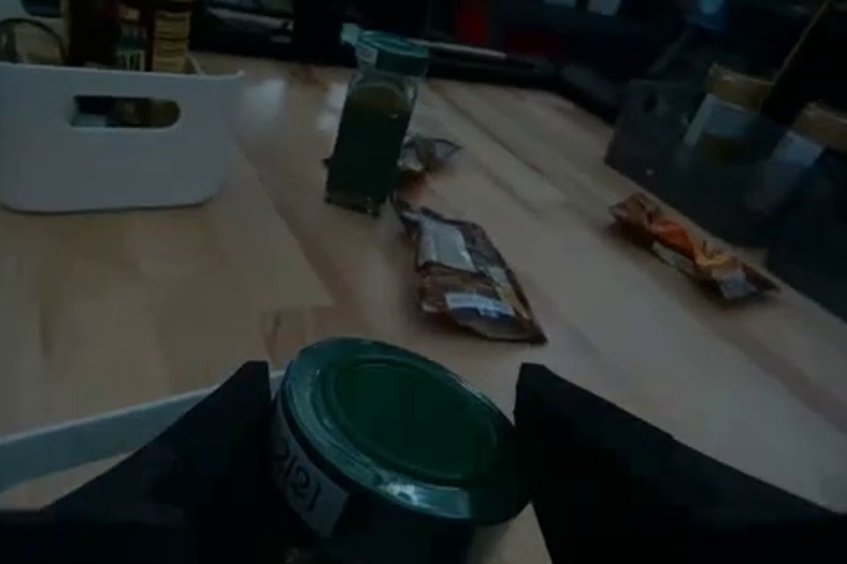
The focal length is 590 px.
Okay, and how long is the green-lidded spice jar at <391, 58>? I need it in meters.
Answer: 0.11 meters
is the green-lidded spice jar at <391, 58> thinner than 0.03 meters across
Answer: Nope
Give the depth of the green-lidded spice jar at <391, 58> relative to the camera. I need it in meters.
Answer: 0.34 meters
